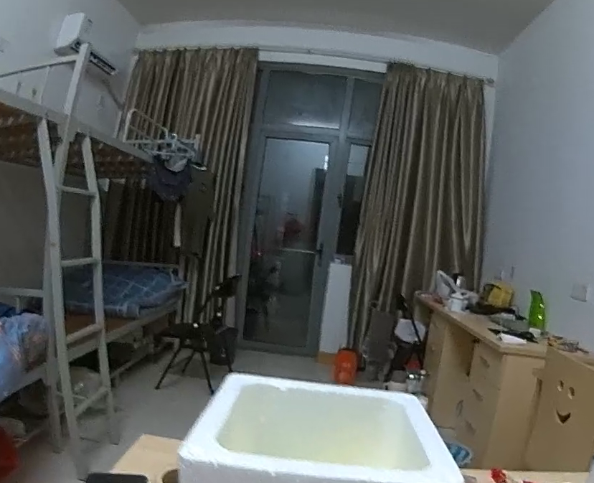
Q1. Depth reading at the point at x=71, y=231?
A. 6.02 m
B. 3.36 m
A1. B. 3.36 m

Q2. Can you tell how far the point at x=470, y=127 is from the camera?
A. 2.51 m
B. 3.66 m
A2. B. 3.66 m

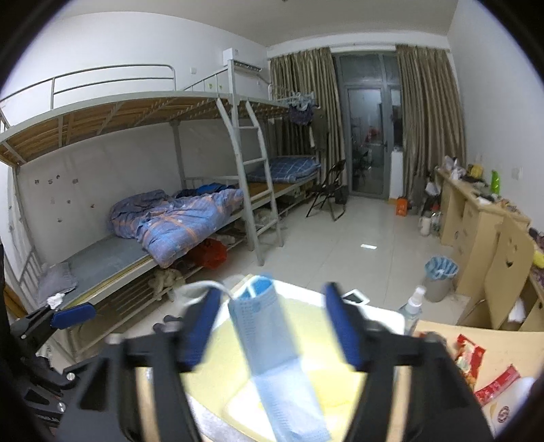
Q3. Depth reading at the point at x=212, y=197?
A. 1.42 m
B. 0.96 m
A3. A. 1.42 m

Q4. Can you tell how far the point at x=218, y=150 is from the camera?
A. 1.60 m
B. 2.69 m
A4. B. 2.69 m

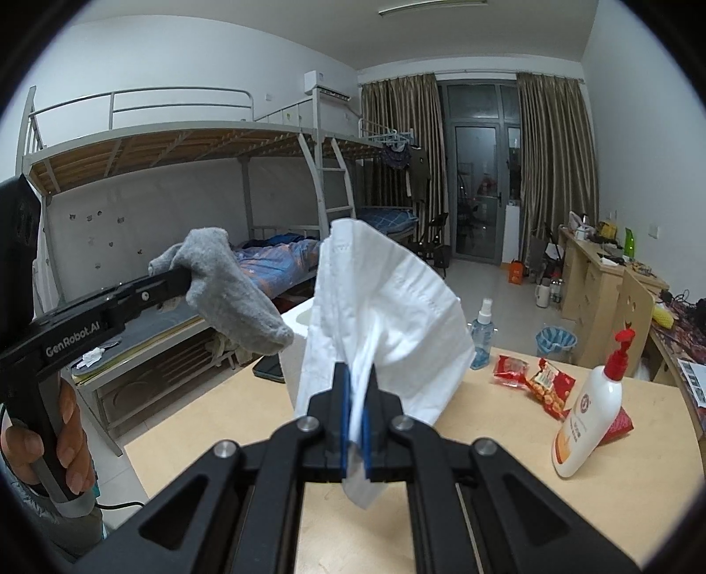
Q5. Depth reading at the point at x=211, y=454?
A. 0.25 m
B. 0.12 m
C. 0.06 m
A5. C. 0.06 m

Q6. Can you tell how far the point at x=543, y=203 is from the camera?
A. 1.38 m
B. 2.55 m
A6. B. 2.55 m

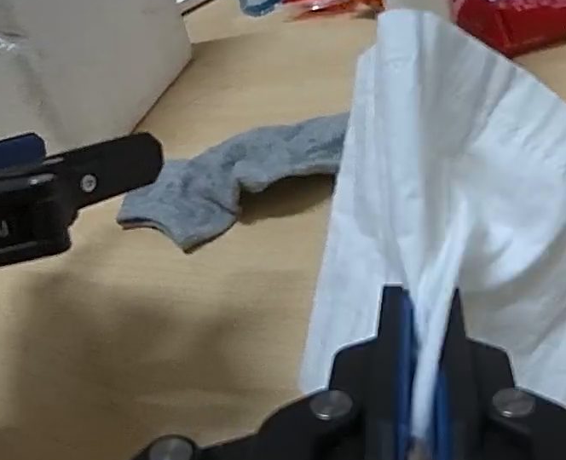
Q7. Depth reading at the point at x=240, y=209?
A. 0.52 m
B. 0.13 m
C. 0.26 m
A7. C. 0.26 m

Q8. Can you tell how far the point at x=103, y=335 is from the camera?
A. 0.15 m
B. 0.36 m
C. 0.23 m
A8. C. 0.23 m

